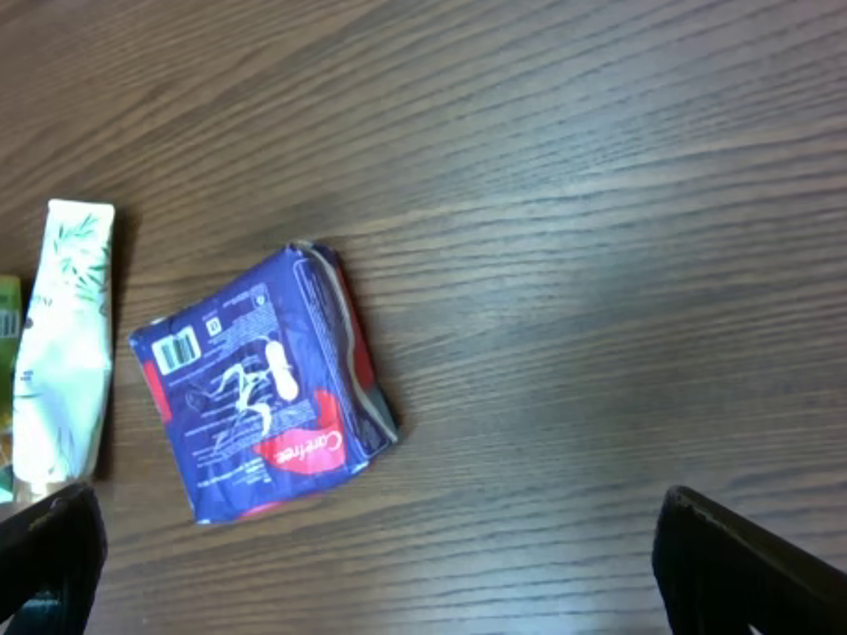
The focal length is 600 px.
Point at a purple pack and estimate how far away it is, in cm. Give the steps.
Position in the image: (255, 359)
Edge pixels: (228, 285), (305, 493)
Span in pixels = √((305 − 228)² + (493 − 285)²) = 222 px
Actual span ≈ 11.8 cm
Distance = focal length × actual span / span in pixels = 600 × 11.8 / 222 = 31.9 cm
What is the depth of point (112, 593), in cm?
44.5
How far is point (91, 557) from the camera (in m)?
0.092
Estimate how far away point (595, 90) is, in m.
0.309
